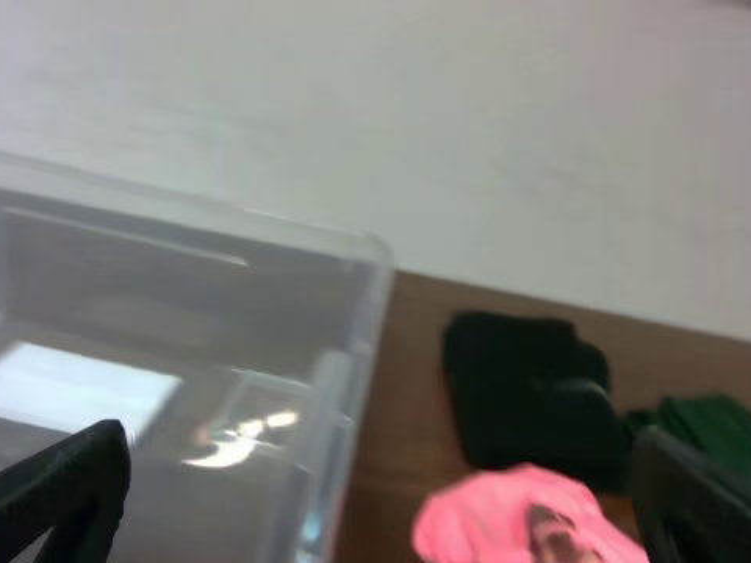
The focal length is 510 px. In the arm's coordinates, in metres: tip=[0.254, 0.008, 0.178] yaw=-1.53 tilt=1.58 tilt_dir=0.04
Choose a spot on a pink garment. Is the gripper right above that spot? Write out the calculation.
Pink garment: at (517, 524)
Where the gripper would land: below the picture
Error right in the picture ≈ 0.094 m
Error up in the picture ≈ 0.116 m
Picture right, in the arm's axes = (cos(yaw), sin(yaw)) = (cos(-1.53), sin(-1.53)) = (0.041, -0.999)
Picture up, in the arm's axes = (-sin(yaw), cos(yaw)) = (0.999, 0.041)
Move = error right * picture right + error up * picture up = 0.094 * (0.041, -0.999) + 0.116 * (0.999, 0.041) = (0.120, -0.089) m
New position = tip + move = (0.254, 0.008) + (0.120, -0.089) = (0.374, -0.081) m
Length of the move = sqrt(0.120^2 + (-0.089)^2) = 0.149 m
Lined up (within 0.02 m)? 0.149 >= 0.02, so no
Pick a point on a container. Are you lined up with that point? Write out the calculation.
Container: at (132, 344)
Where the gripper would land: below the picture
Error right in the picture ≈ -0.172 m
Error up in the picture ≈ 0.267 m
Picture right, in the arm's axes = (cos(yaw), sin(yaw)) = (cos(-1.53), sin(-1.53)) = (0.041, -0.999)
Picture up, in the arm's axes = (-sin(yaw), cos(yaw)) = (0.999, 0.041)
Move = error right * picture right + error up * picture up = -0.172 * (0.041, -0.999) + 0.267 * (0.999, 0.041) = (0.260, 0.183) m
New position = tip + move = (0.254, 0.008) + (0.260, 0.183) = (0.514, 0.191) m
Length of the move = sqrt(0.260^2 + 0.183^2) = 0.318 m
Lined up (within 0.02 m)? 0.318 >= 0.02, so no
